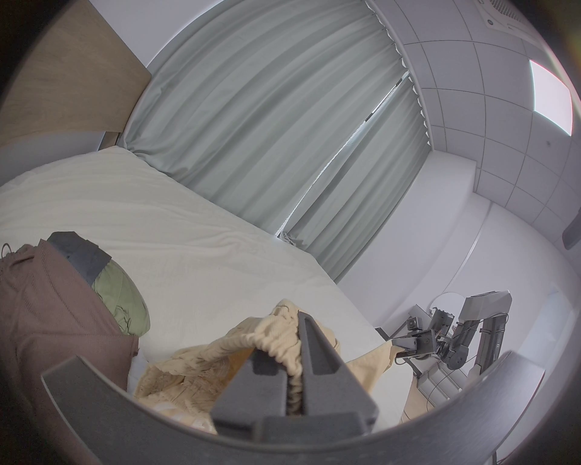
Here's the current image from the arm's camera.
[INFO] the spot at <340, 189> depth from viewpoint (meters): 1.46
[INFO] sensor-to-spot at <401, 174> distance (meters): 1.76
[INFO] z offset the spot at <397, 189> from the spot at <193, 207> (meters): 1.11
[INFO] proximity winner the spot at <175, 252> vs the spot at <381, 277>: spot at <175, 252>
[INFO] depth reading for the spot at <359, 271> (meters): 2.15
